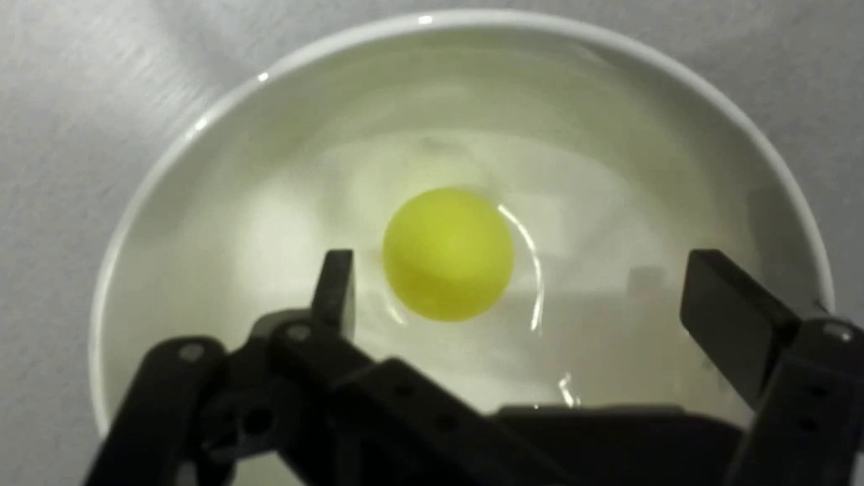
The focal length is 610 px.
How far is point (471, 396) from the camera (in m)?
0.212
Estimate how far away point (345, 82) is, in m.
0.142
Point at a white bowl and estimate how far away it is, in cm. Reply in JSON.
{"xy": [218, 226], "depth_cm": 17.1}
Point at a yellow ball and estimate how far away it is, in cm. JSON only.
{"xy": [449, 245], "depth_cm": 17.9}
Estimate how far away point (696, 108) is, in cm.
12.9
